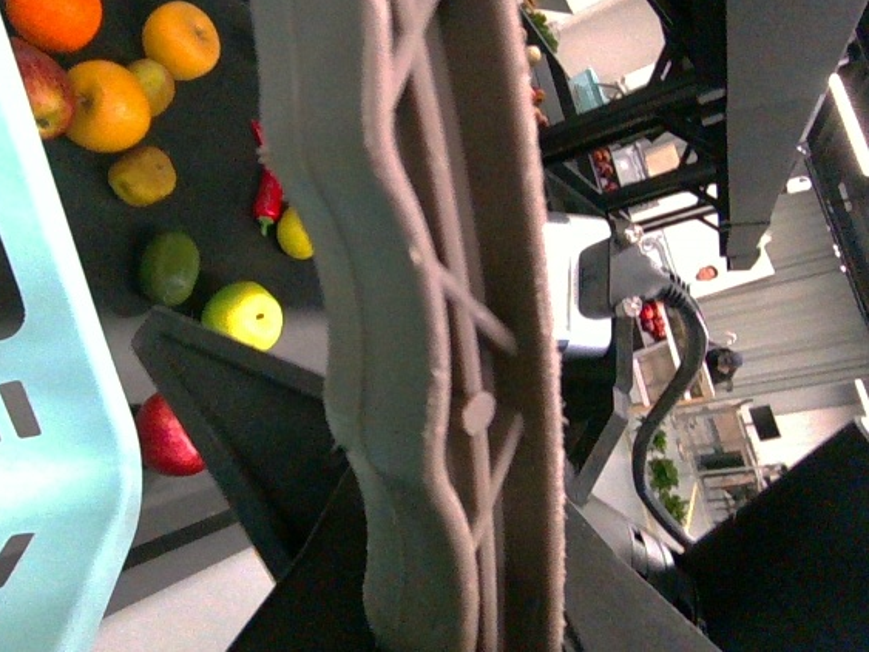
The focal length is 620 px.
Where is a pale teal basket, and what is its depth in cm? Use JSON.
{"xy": [6, 529], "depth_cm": 21.0}
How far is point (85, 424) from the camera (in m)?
0.22
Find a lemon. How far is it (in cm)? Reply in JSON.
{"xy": [287, 235], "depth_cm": 75.6}
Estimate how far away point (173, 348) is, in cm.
11.9
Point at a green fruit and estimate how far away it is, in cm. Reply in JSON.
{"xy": [170, 258], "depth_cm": 57.4}
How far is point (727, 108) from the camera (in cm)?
72.4
